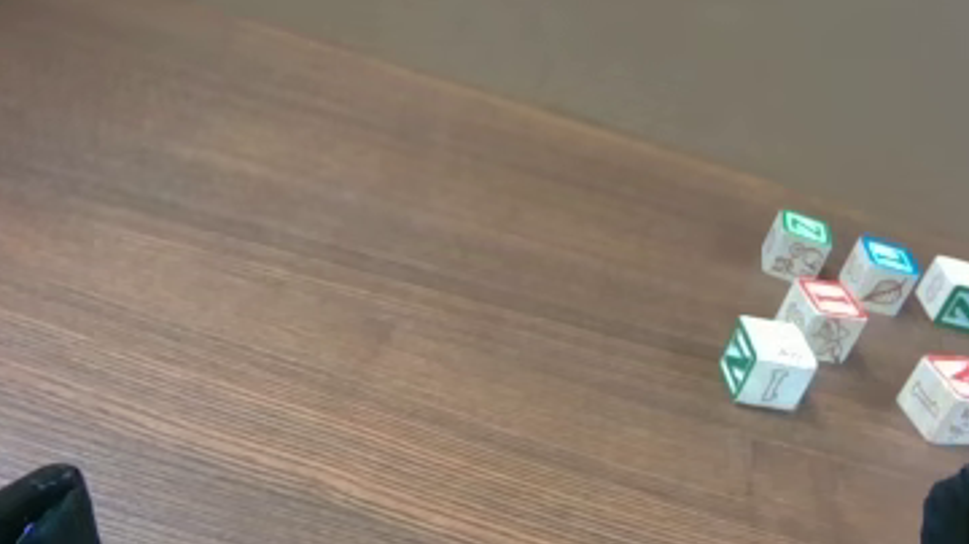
Distance from the claw tips to the white cube at (951, 399) is estimated at 14.7 in.
